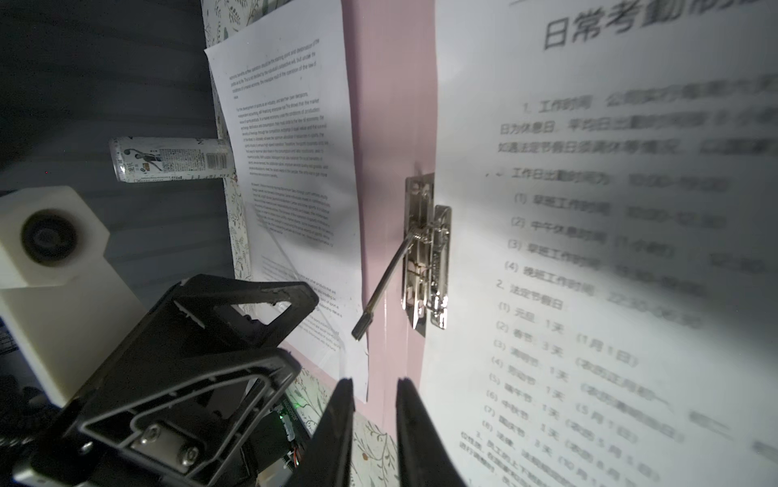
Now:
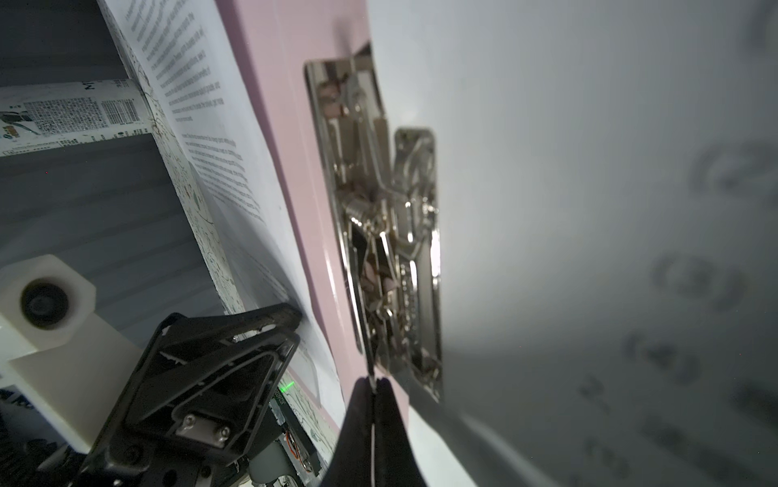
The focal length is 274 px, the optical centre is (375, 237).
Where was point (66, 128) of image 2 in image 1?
[179, 168]
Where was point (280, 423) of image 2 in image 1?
[290, 438]
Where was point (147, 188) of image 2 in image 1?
[205, 219]
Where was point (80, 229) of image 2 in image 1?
[147, 246]
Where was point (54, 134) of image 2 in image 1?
[170, 172]
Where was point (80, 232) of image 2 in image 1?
[145, 248]
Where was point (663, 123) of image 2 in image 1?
[516, 195]
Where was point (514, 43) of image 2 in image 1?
[483, 172]
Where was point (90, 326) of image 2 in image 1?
moved
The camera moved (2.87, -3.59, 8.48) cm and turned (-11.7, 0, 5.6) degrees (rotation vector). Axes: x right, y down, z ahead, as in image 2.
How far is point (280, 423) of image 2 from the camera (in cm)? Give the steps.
Same point in image 1: (290, 438)
Lens distortion: small, but non-square pixels can throw off triangulation
Depth by eye ≈ 39.0 cm
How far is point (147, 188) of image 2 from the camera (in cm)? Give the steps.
Same point in image 1: (205, 219)
Lens distortion: small
Corrected for the turn = (205, 219) rotated by (11.7, 0, -5.6) degrees = (196, 179)
Disparity in x = 196 − 147 = 49 px
Pixels from centre = 196 − 375 = -179 px
Depth = (focal length × move right − pixels from centre × move ahead) ÷ disparity = (274 × 2.87 − (-179) × 8.48) ÷ 49 = (786.38 − (-1517.92)) ÷ 49 = 2304.3 ÷ 49 = 47.0 cm
